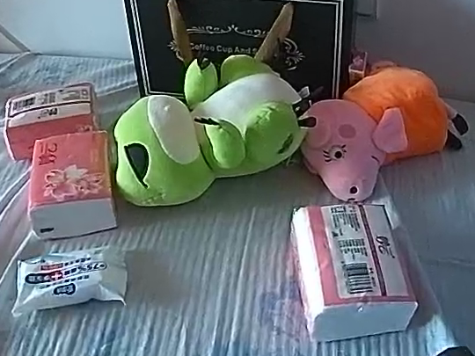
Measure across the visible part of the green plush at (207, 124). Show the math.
True size ≈ 19.8 cm
Edges: (116, 162), (293, 89)
Size in pixels = √((293 − 116)² + (162 − 89)²) = 191 px
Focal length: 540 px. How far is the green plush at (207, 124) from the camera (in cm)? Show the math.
Distance from the camera = focal length × true size / size in pixels = 540 × 19.8 / 191 = 56.0 cm
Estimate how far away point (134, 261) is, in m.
0.534
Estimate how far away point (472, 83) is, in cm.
68.7
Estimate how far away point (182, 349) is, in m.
0.455
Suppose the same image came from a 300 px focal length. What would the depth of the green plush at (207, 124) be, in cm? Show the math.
Distance from the camera = focal length × true size / size in pixels = 300 × 19.8 / 191 = 31.1 cm
